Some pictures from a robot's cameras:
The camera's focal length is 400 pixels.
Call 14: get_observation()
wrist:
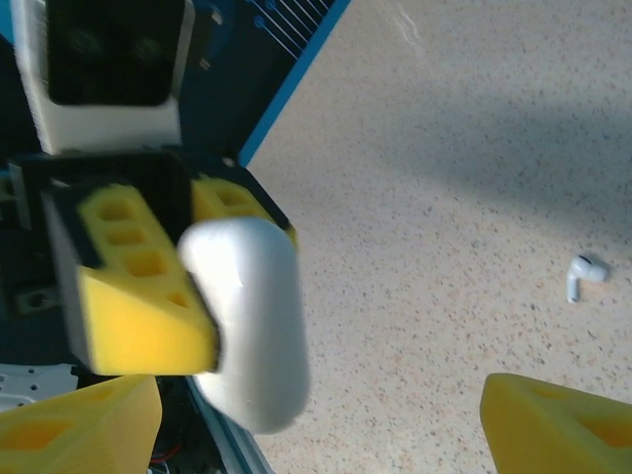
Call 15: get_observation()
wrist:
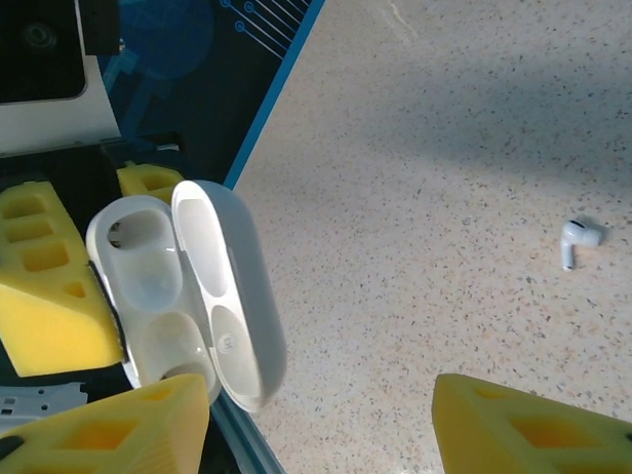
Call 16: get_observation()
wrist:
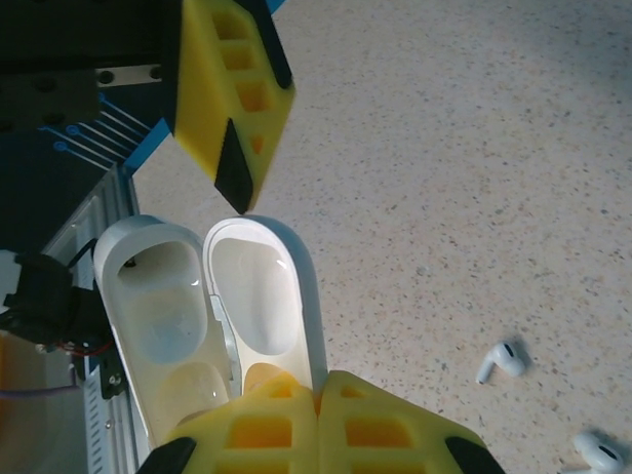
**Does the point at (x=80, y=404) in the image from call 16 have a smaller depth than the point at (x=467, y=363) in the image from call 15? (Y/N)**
N

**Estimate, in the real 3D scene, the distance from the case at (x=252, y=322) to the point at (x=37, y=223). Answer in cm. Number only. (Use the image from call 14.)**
9.0

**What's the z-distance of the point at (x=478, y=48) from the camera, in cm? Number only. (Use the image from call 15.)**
38.9

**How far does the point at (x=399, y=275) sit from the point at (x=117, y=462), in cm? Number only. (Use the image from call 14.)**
32.8

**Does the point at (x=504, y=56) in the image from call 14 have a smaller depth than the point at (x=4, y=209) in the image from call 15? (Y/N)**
N

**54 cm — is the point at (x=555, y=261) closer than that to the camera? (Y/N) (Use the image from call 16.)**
Y

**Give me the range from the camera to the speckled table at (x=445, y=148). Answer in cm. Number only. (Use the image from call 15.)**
37.5

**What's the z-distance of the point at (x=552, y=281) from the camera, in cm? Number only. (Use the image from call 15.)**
26.5

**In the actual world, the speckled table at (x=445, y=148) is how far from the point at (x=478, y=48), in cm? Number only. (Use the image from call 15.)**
10.6

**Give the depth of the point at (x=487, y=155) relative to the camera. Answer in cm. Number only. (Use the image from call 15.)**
33.9

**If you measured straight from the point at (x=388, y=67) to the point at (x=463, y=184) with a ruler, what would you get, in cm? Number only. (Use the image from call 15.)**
21.7

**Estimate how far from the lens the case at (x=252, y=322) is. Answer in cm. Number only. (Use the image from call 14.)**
9.8

